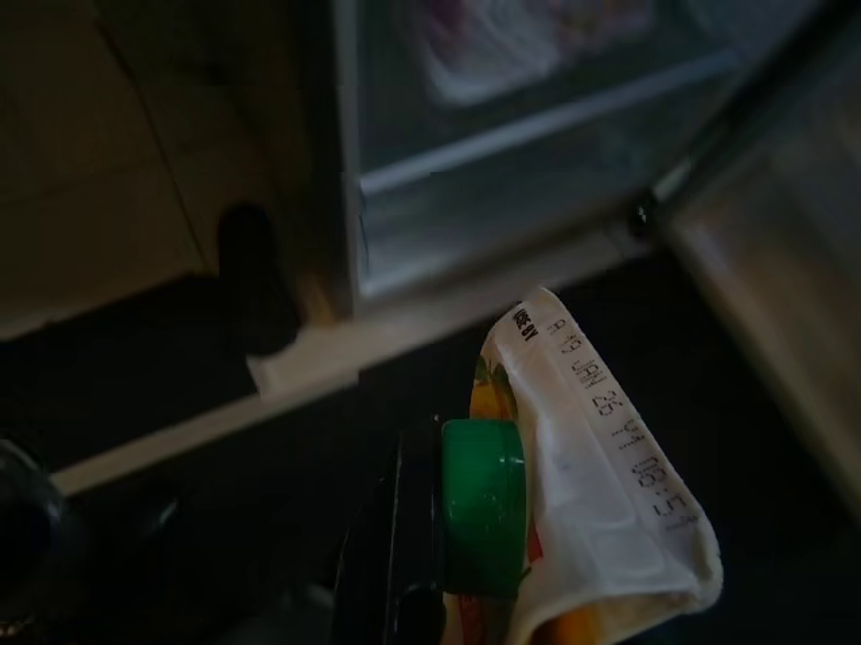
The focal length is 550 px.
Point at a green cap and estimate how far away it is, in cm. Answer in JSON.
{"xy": [482, 450], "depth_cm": 8.7}
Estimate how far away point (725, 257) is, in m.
0.744
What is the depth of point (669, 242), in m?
0.802
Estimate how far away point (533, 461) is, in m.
0.082
